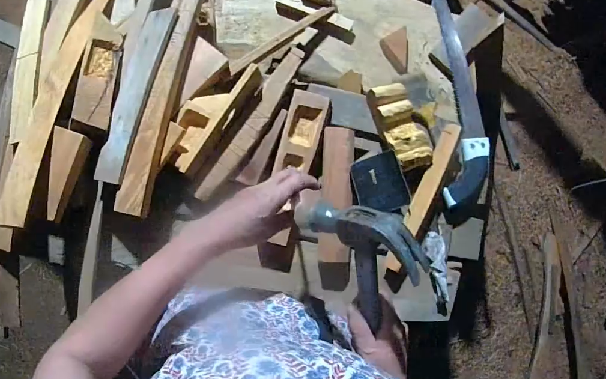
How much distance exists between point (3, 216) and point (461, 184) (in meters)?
0.751

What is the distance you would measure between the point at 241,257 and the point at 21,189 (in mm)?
364

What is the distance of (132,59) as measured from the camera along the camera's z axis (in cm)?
53.9

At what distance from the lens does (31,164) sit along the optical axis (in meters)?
0.432

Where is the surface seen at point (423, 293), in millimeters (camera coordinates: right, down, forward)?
(223, 185, 633)

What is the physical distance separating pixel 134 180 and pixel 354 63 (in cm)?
47.3

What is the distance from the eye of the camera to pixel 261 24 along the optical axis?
691mm

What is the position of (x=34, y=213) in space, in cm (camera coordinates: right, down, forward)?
(-48.9, 3.5, 54.7)

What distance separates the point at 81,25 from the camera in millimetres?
569

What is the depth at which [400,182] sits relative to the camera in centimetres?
63.6

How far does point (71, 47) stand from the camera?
543 mm

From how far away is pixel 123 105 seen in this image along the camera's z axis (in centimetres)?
51.7

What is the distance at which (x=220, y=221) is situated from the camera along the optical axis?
380 mm

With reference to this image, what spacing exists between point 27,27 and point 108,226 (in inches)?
17.21

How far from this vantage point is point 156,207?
0.568 metres

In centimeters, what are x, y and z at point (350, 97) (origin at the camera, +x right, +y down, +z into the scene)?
(8.6, -16.7, 65.4)

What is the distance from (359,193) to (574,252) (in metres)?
1.467
